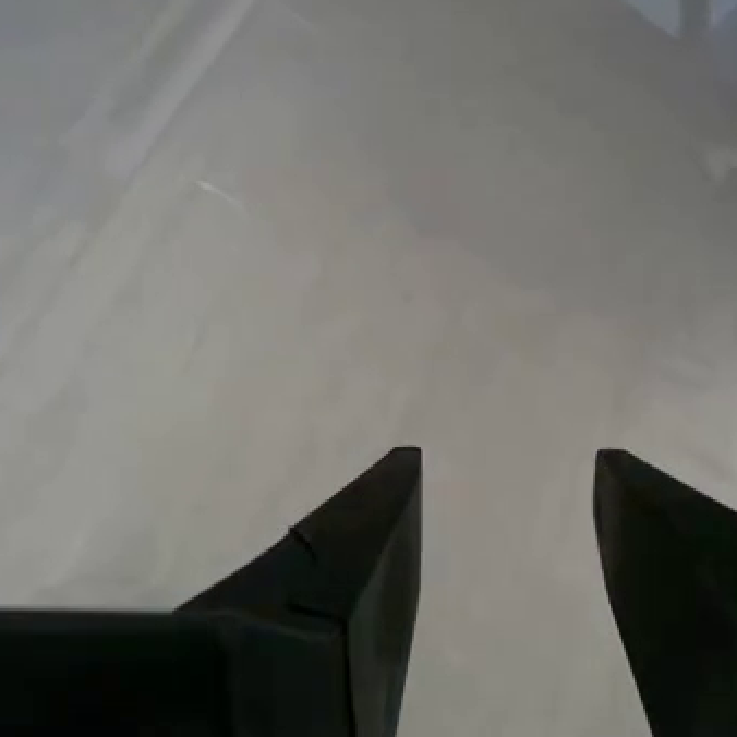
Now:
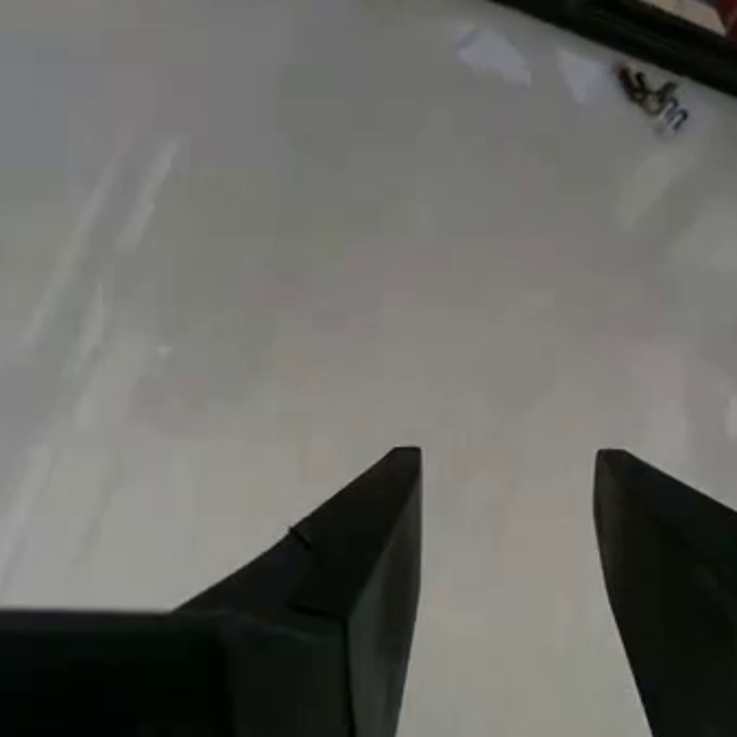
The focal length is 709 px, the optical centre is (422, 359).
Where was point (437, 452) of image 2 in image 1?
[468, 316]
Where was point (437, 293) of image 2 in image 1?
[513, 156]
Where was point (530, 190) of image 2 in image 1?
[640, 83]
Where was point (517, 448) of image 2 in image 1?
[551, 338]
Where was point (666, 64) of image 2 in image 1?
out of view
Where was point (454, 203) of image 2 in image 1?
[557, 70]
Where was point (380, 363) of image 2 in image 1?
[435, 207]
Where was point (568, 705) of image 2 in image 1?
[529, 601]
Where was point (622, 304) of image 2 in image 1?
[700, 230]
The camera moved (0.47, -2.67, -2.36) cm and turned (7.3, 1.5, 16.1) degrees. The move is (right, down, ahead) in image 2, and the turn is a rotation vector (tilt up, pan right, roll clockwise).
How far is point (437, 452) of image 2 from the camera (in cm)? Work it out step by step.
Match in image 1: (468, 316)
Lens distortion: small
Without the rotation = (468, 316) rotated by (-7.3, -1.5, -16.1) degrees = (448, 397)
Disparity in y = 397 - 452 = -55 px
Pixels from centre = 397 - 359 = 38 px
Depth = (focal length * move down - pixels from centre * move ahead) / disparity = (709 * (-2.67) - 38 * (-2.36)) / (-55) = (-1893.03 - (-89.68)) / (-55) = -1803.35 / (-55) = 32.8 cm
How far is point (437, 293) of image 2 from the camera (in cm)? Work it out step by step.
Match in image 1: (513, 156)
Lens distortion: small
Without the rotation = (513, 156) rotated by (-7.3, -1.5, -16.1) degrees = (446, 236)
Disparity in y = 236 - 293 = -57 px
Pixels from centre = 236 - 359 = -123 px
Depth = (focal length * move down - pixels from centre * move ahead) / disparity = (709 * (-2.67) - (-123) * (-2.36)) / (-57) = (-1893.03 - 290.28) / (-57) = -2183.31 / (-57) = 38.3 cm
